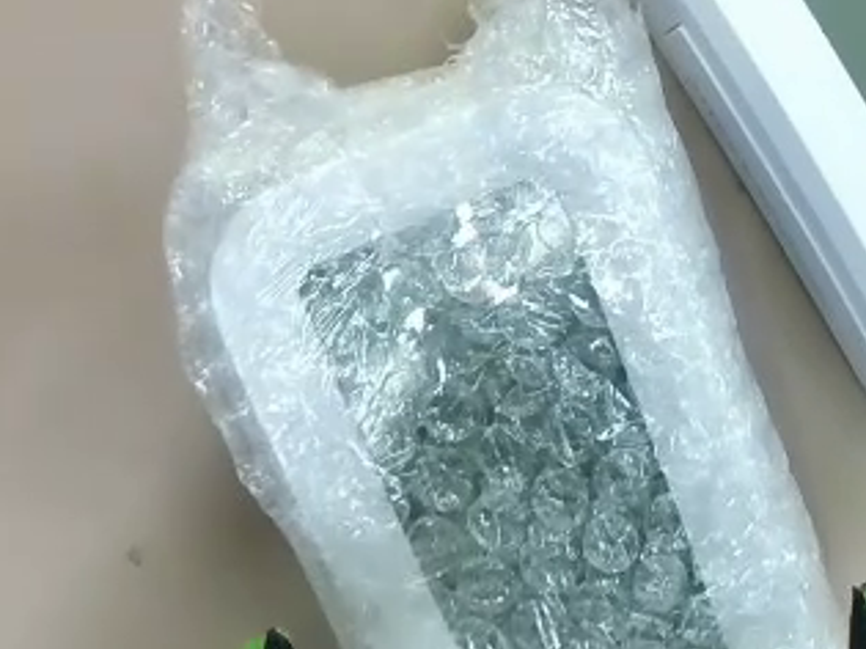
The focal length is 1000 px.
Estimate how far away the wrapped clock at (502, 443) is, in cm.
15.7
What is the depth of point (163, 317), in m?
0.195
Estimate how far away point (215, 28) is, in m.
0.150
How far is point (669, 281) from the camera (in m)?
0.146
